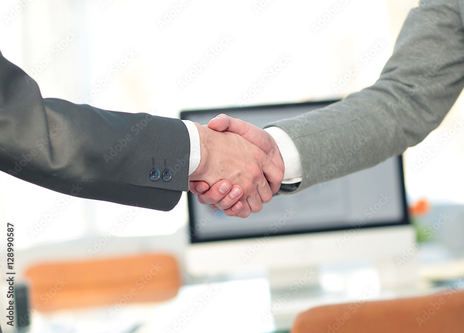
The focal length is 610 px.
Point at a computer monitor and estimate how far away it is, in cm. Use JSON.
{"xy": [301, 215], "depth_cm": 155.3}
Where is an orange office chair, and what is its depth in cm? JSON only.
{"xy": [103, 282], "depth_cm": 202.8}
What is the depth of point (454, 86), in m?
1.31
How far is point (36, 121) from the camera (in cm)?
100.4
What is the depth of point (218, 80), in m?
2.27
